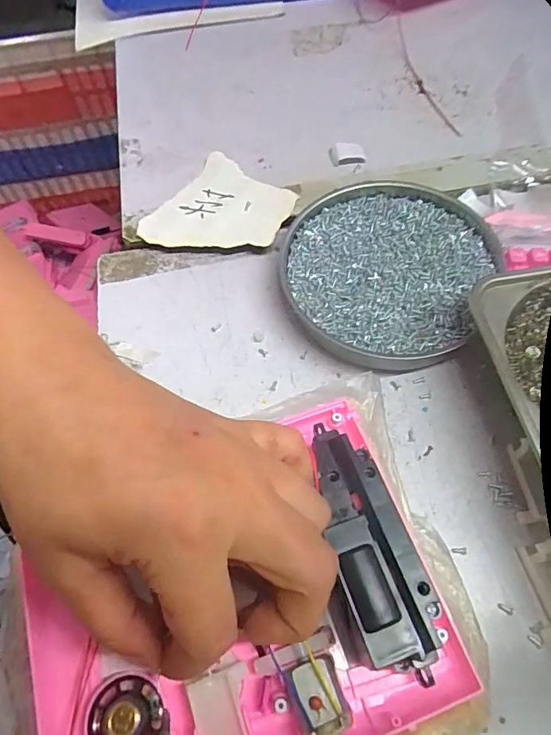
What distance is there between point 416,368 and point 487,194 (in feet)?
0.516

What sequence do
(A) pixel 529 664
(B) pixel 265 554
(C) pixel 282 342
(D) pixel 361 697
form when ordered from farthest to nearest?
(C) pixel 282 342, (A) pixel 529 664, (D) pixel 361 697, (B) pixel 265 554

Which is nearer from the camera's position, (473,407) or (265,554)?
(265,554)

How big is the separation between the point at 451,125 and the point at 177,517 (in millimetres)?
383

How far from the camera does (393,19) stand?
0.460 metres

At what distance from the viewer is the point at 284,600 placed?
0.169 m

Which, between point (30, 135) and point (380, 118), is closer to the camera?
point (380, 118)

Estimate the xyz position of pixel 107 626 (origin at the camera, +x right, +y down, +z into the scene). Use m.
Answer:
(-0.058, 0.089, 0.167)

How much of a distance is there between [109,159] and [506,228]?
105.3cm

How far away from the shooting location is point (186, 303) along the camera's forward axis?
324 millimetres

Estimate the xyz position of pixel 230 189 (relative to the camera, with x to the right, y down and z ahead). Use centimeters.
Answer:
(-3.3, -13.2, 35.8)

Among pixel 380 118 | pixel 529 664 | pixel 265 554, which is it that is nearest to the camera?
pixel 265 554

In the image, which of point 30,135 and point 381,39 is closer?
point 381,39

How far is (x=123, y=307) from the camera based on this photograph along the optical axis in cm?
32.2

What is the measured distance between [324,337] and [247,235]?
102 millimetres

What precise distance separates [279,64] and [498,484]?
0.410m

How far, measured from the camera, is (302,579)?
0.162 metres

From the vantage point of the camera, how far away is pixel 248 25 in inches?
18.81

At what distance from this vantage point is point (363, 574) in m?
0.180

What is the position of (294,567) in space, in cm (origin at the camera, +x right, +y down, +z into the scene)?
(0.6, 6.6, 16.1)

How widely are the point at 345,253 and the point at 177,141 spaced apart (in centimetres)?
17.9

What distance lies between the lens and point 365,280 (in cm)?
31.8

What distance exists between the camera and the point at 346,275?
32.1cm
